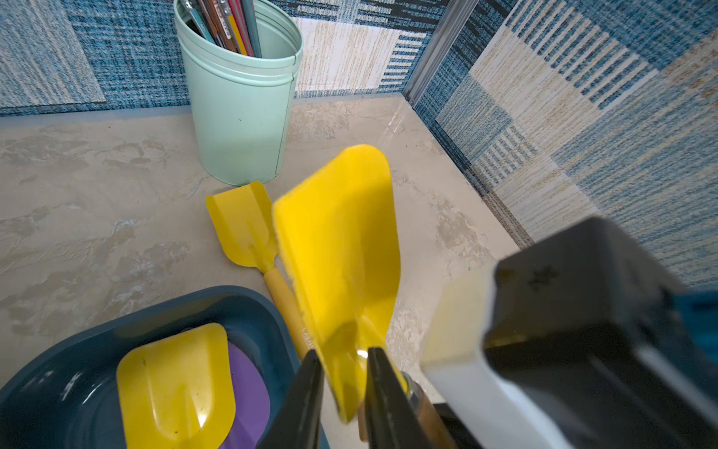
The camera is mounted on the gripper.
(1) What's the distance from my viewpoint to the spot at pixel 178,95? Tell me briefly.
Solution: 0.363 metres or so.
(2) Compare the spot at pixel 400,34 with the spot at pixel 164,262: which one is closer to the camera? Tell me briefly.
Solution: Should be the spot at pixel 164,262.
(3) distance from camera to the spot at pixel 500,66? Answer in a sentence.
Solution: I'd estimate 0.457 metres.
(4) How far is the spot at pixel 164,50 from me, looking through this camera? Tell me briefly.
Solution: Looks like 0.320 metres.
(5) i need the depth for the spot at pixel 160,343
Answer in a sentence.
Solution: I'd estimate 0.195 metres.
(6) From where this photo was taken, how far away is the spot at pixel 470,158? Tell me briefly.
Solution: 0.547 metres from the camera.
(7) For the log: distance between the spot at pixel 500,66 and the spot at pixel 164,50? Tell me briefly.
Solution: About 0.534 metres apart.
